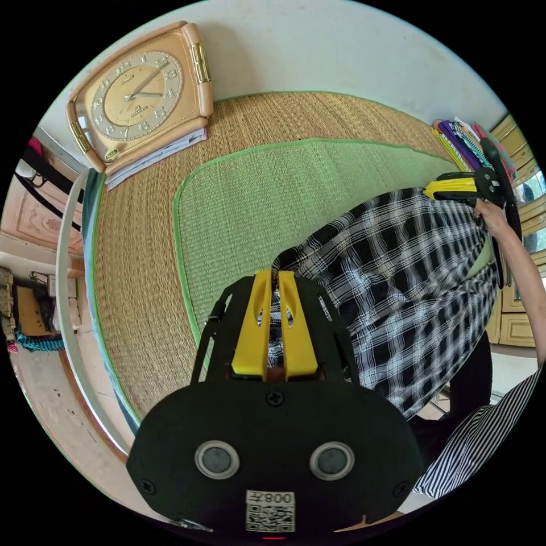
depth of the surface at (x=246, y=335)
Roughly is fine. It's 3 inches away.
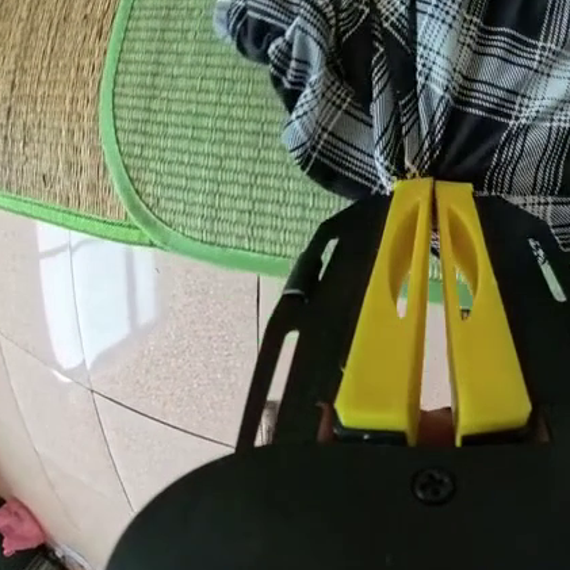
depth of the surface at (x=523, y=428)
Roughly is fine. It's 2 inches away.
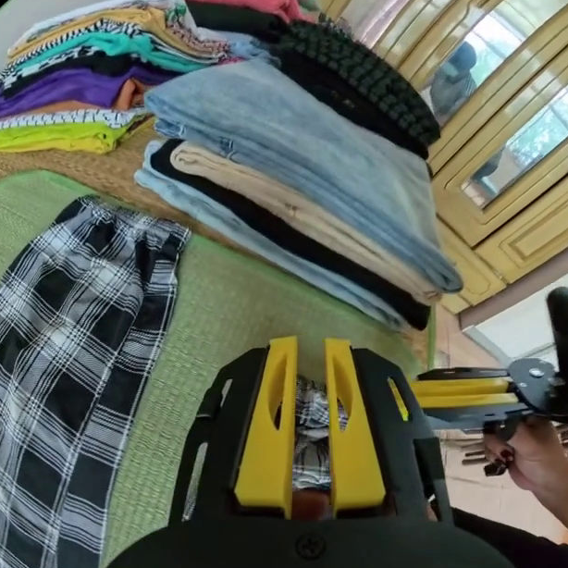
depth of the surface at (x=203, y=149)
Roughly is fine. It's 10 inches away.
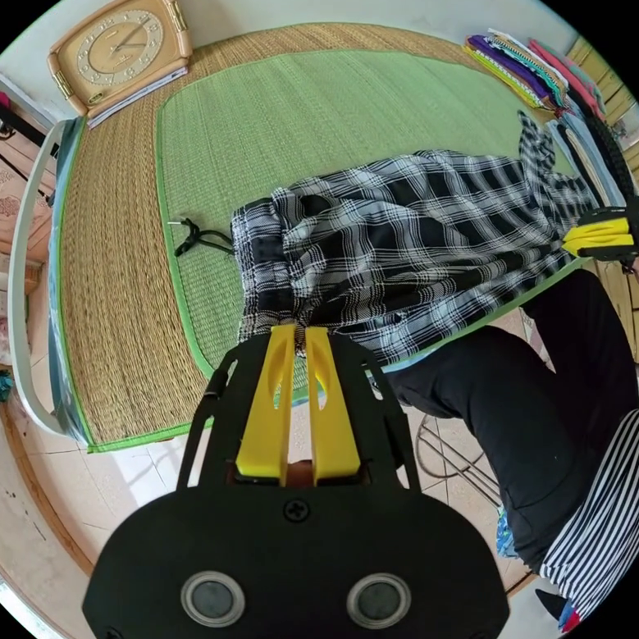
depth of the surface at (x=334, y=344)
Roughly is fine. It's 4 inches away.
